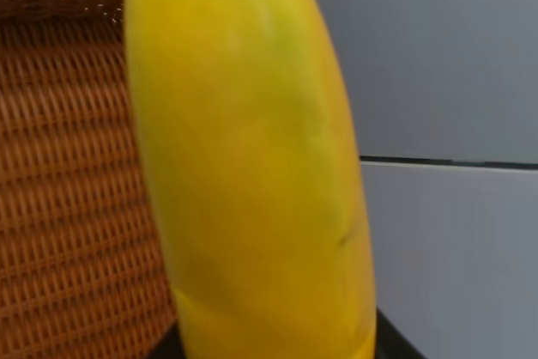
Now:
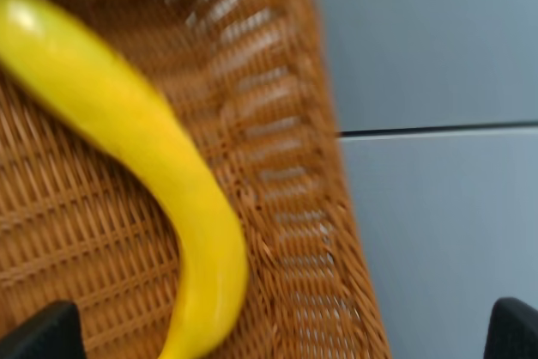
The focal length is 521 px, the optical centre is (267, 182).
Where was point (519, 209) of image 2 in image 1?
[405, 225]
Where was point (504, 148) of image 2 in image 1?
[398, 173]
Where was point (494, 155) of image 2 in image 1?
[390, 178]
